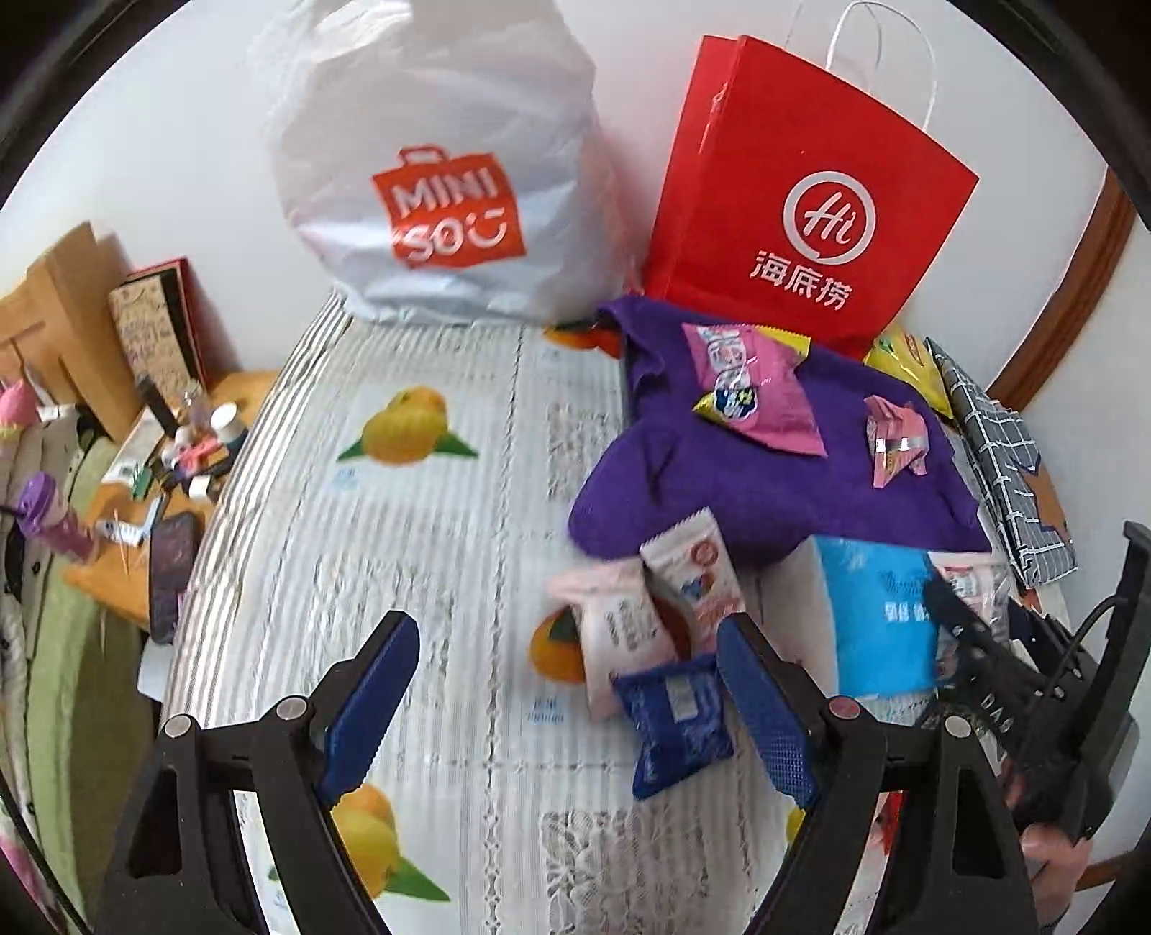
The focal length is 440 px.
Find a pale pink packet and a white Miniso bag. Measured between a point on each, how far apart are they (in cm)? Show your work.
Pale pink packet: pixel (625, 637), depth ≈ 19.6 cm
White Miniso bag: pixel (441, 167), depth ≈ 20.1 cm
Gap across the image ≈ 28.1 cm
Depth gap = 20.1 - 19.6 = 0.5 cm
Distance = √(gap across the image² + depth gap²) = √(28.1² + 0.5²) = 28.1 cm
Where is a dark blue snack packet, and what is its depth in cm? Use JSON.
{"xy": [673, 705], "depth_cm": 18.1}
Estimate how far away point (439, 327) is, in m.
0.323
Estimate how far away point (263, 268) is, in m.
0.388
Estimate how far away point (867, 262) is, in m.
0.266
